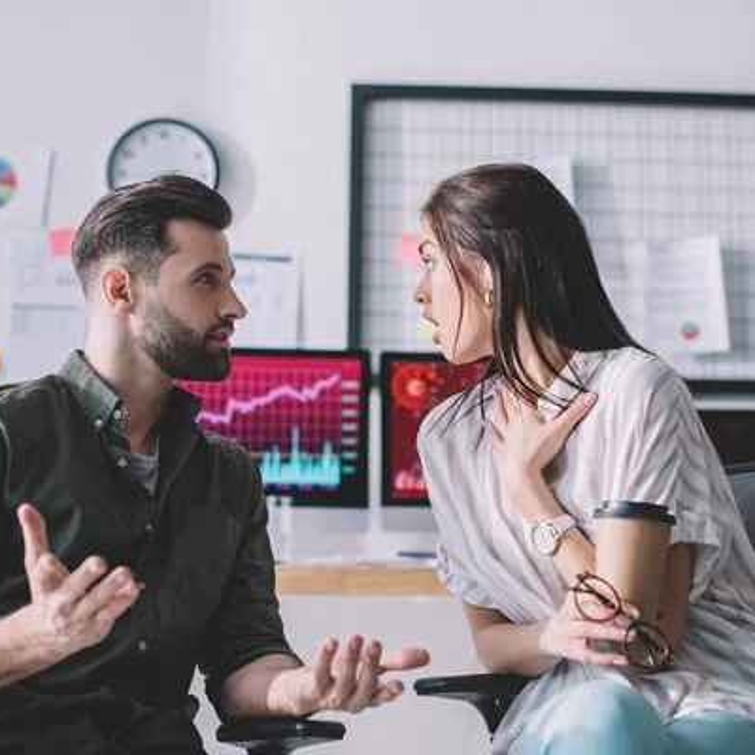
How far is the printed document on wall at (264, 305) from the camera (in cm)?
287.5
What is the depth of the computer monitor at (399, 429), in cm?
266.0
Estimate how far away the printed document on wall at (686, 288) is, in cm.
290.2
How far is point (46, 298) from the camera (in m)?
2.87
